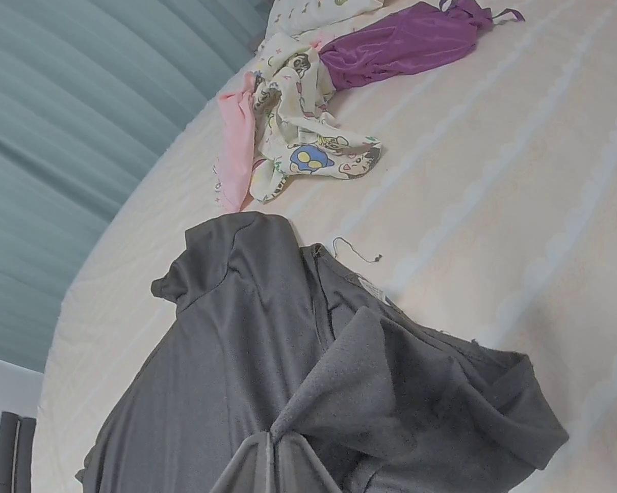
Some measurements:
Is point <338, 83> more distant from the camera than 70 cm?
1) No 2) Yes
1)
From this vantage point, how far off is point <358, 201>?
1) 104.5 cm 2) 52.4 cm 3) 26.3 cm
3)
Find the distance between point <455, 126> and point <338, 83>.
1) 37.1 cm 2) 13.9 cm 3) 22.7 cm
3)
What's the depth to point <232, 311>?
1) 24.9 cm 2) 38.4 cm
1)
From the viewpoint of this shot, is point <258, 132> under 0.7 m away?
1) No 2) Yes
2)
